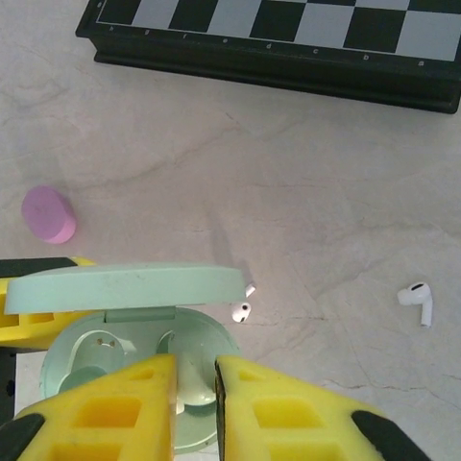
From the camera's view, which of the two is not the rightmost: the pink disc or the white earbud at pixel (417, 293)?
The pink disc.
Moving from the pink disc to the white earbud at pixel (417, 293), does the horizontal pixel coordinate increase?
Yes.
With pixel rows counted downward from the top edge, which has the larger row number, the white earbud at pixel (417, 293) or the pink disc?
The white earbud.
